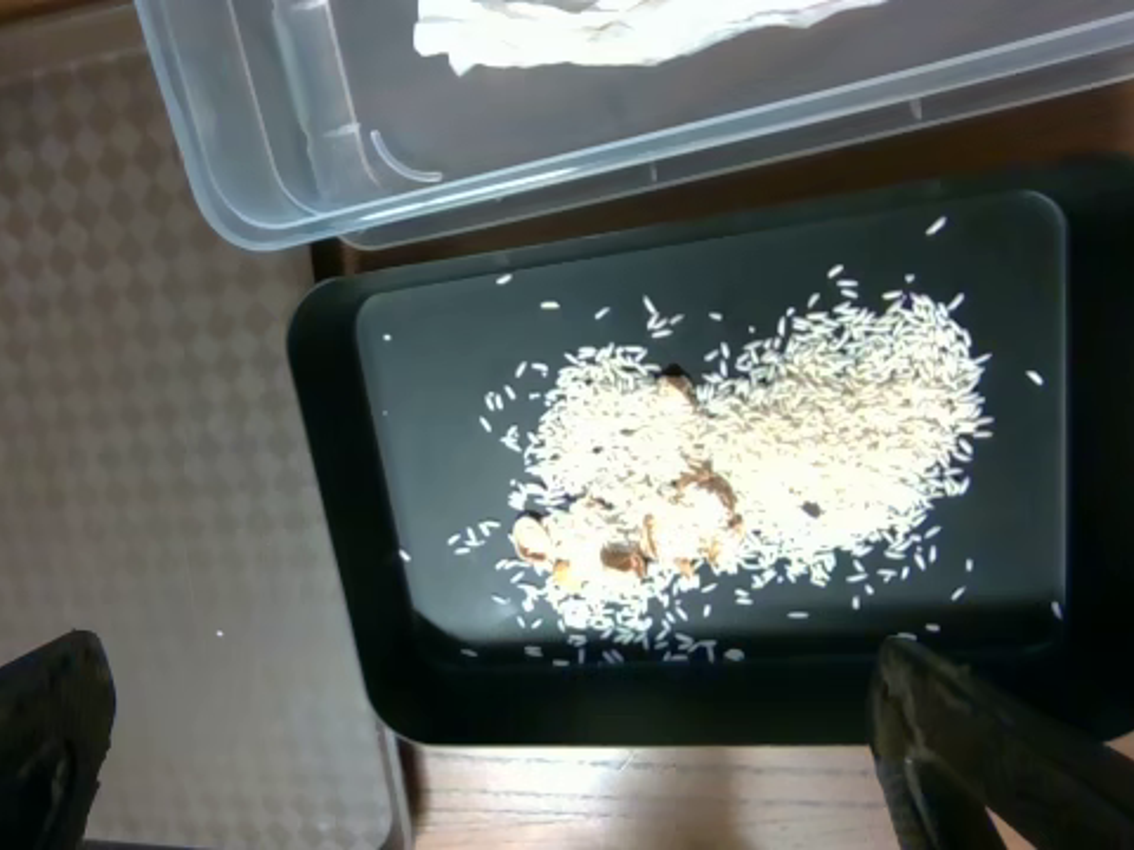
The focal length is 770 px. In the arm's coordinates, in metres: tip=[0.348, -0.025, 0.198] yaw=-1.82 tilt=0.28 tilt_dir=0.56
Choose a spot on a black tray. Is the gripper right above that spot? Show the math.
Black tray: pixel (1057, 249)
Going straight down, the gripper lands at: (595, 390)
Gap right in the picture ≈ 0.147 m
Gap up in the picture ≈ 0.053 m
Picture right, in the arm's axes = (cos(yaw), sin(yaw)) = (cos(-1.82), sin(-1.82)) = (-0.247, -0.969)
Picture up, in the arm's axes = (-sin(yaw), cos(yaw)) = (0.969, -0.247)
Move = gap right · picture right + gap up · picture up = 0.147 · (-0.247, -0.969) + 0.053 · (0.969, -0.247) = (0.015, -0.156) m
Goal = tip + move = (0.348, -0.025) + (0.015, -0.156) = (0.363, -0.181) m
Length of the move = √(0.015² + (-0.156)²) = 0.157 m
Lined up (within 0.02 m)? 0.157 ≥ 0.02, so no
